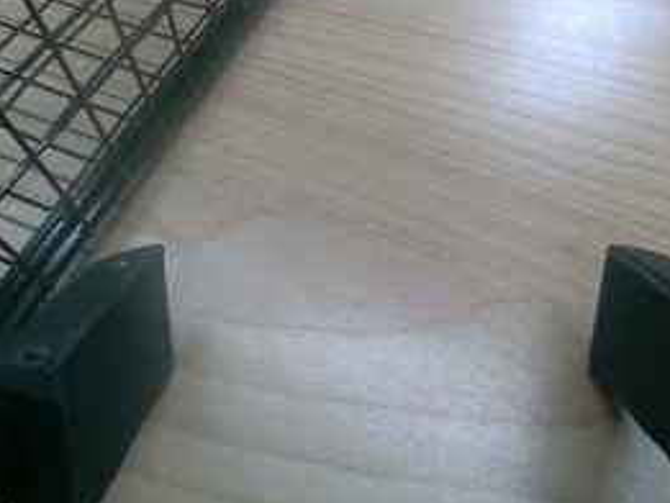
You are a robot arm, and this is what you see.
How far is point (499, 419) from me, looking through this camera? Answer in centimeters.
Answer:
9.8 centimeters
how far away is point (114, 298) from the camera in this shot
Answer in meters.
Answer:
0.069 meters
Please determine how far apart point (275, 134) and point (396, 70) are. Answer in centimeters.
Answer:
3.5 centimeters
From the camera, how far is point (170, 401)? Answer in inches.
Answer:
3.9 inches
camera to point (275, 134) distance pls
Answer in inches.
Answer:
5.1 inches
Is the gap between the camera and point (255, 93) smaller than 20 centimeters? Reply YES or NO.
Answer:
YES
